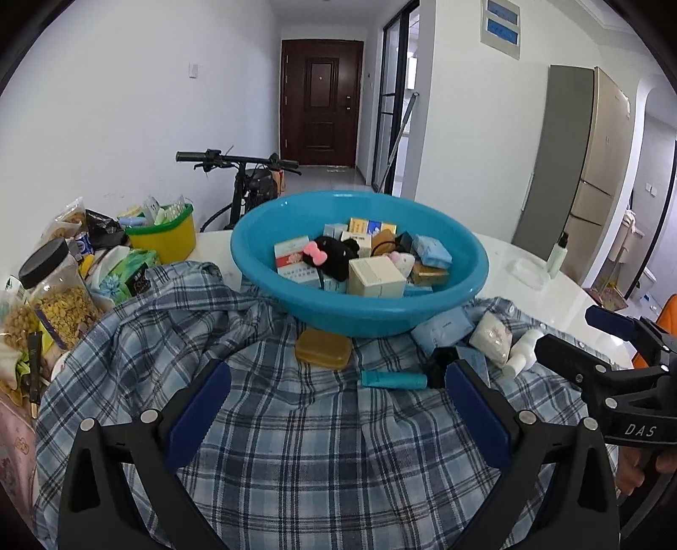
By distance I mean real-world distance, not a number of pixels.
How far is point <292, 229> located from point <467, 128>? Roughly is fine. roughly 150 cm
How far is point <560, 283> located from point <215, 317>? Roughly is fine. roughly 70 cm
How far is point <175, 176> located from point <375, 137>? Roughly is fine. roughly 266 cm
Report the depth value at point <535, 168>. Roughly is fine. 136 cm from the camera.
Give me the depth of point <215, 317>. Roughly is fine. Point <215, 317> sits about 29 cm away.
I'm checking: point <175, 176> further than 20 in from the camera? yes
